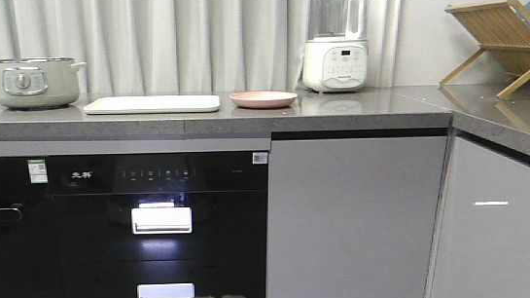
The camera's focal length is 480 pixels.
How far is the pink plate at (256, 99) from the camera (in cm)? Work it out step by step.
Physical size ≈ 17.5 cm
Endpoints: (231, 99), (294, 99)
Size in pixels = 294 - 231 = 63 px
Distance = focal length · physical size / size in pixels = 480 · 17.5 / 63 = 133.3 cm
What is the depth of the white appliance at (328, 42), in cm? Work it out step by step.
Physical size ≈ 19.5 cm
Endpoints: (306, 42), (367, 42)
Size in pixels = 367 - 306 = 61 px
Distance = focal length · physical size / size in pixels = 480 · 19.5 / 61 = 153.4 cm
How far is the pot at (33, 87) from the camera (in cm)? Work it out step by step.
Physical size ≈ 13.8 cm
Endpoints: (33, 57), (33, 107)
Size in pixels = 107 - 57 = 50 px
Distance = focal length · physical size / size in pixels = 480 · 13.8 / 50 = 132.5 cm
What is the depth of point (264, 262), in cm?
138.4
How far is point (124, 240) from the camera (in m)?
1.354
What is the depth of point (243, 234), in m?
1.354
